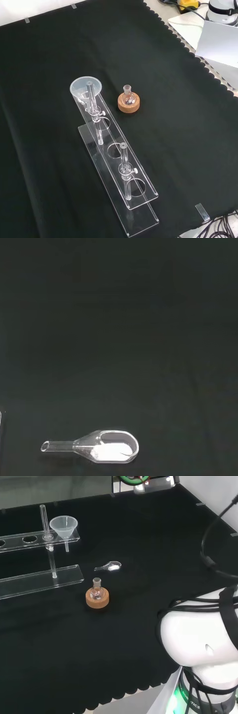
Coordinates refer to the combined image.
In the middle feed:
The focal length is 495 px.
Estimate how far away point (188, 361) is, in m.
0.67
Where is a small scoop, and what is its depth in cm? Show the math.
Pixel: (99, 446)
Opposite edges: (41, 446), (138, 446)
Apparent size = 138 − 41 = 97 px
Physical size ≈ 10.7 cm
Depth = focal length × physical size ÷ apparent size = 495 × 10.7 ÷ 97 = 54.6 cm
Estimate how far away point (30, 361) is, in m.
0.65
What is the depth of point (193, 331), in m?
0.72
